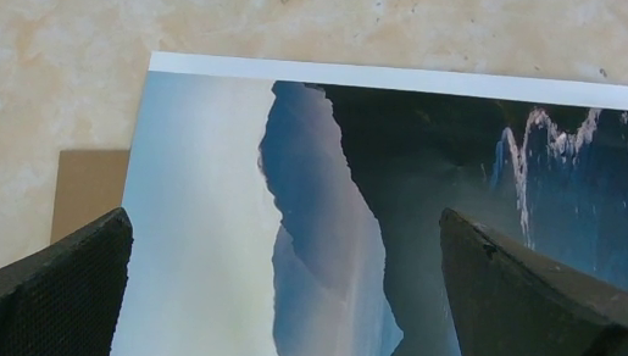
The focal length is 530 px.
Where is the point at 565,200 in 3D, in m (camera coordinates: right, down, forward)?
(0.158, 0.014, 0.340)

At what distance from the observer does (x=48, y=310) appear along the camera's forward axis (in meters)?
0.10

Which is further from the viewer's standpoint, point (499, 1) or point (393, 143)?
point (499, 1)

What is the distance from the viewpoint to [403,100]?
353mm

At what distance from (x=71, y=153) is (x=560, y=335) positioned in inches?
12.80

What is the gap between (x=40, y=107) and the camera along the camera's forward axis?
1.144 ft

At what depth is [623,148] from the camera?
349mm

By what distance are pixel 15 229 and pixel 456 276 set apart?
0.984ft

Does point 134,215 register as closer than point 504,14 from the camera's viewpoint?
Yes

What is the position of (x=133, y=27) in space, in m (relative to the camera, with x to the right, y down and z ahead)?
(-0.128, -0.107, 0.363)

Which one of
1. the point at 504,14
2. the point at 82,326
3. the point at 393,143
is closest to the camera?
the point at 82,326

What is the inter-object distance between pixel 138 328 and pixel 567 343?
28.3cm

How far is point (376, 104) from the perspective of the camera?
1.154 ft

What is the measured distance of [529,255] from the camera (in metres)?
0.11

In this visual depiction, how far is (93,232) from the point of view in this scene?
12.1cm

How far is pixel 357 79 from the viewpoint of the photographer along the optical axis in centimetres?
35.6

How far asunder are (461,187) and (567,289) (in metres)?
0.25

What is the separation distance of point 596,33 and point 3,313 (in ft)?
1.30

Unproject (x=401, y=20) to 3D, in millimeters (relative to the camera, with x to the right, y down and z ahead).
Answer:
(61, -111, 368)

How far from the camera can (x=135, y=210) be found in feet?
1.09

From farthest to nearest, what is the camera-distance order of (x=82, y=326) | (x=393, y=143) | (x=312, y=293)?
1. (x=393, y=143)
2. (x=312, y=293)
3. (x=82, y=326)

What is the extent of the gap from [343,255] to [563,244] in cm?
13.6

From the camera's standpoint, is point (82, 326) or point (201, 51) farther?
point (201, 51)
